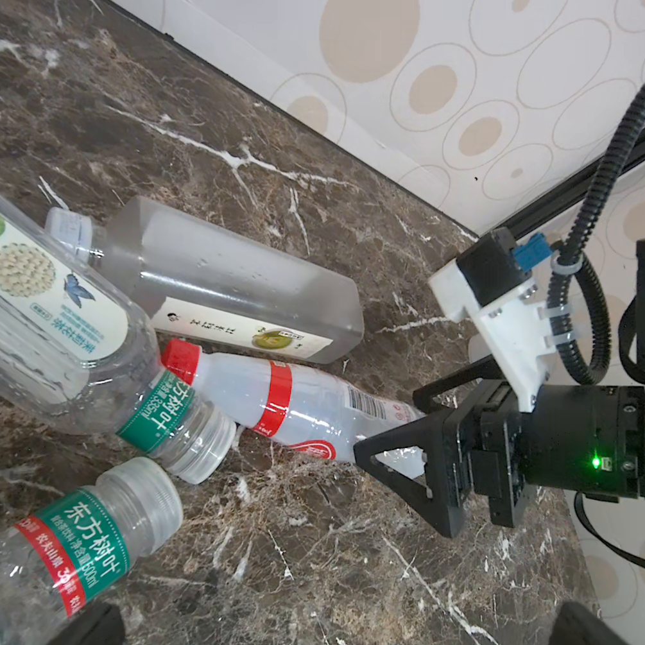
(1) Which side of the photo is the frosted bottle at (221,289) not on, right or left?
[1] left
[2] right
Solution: [2] right
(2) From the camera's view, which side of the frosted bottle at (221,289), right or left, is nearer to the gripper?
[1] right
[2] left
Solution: [1] right
